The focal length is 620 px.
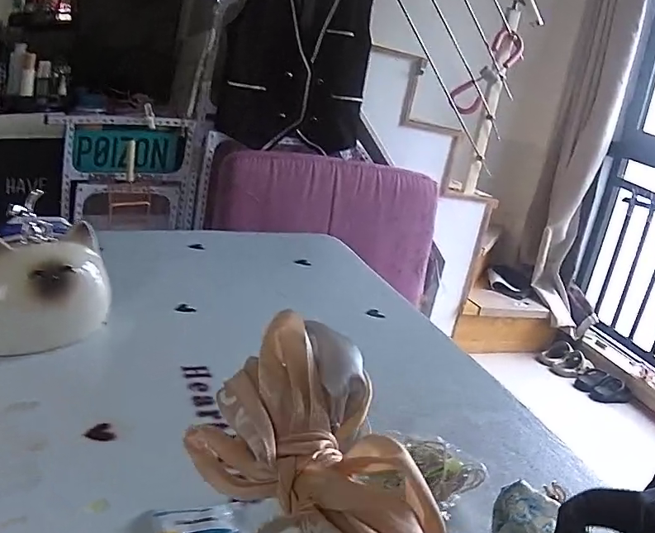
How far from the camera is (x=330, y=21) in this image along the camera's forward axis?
6.176ft

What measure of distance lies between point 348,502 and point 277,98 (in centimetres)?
187.2

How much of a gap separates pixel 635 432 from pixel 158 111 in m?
2.18

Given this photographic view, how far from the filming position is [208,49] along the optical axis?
5.986ft

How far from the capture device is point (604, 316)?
2.85 m

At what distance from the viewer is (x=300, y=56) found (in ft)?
6.16

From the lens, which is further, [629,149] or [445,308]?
[629,149]

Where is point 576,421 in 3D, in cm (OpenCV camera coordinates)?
(99.7, 58.6, 226.2)

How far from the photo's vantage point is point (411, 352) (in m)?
0.74

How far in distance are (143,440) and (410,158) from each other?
1.88 m

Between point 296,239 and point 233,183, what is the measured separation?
785mm

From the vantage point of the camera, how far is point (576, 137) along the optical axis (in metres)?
2.83

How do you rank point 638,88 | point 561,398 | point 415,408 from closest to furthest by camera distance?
point 415,408
point 561,398
point 638,88

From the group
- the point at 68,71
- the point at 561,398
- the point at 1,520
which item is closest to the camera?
the point at 1,520

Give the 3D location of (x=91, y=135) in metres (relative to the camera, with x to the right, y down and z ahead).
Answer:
(-0.724, -0.435, 1.799)

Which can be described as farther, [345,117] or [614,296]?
[614,296]

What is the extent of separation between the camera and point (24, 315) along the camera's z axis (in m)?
0.57

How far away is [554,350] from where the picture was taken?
2.80 m

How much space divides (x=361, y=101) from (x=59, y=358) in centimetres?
159.1

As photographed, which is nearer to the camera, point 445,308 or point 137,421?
point 137,421

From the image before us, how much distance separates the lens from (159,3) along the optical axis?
210.3 centimetres

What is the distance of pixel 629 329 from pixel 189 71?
2.24 metres

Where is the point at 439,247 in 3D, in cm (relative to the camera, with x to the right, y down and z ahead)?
(43.5, -8.1, 240.0)
